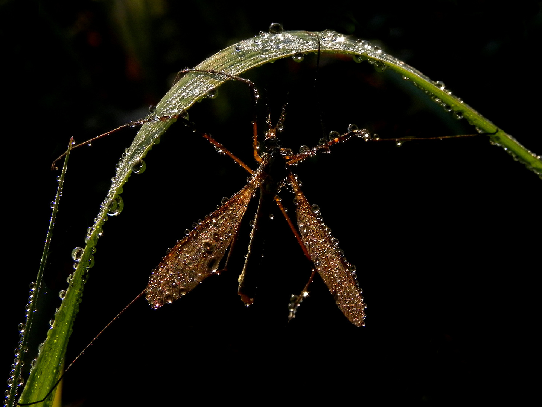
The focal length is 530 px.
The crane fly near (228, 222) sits 0.057 m from the camera.
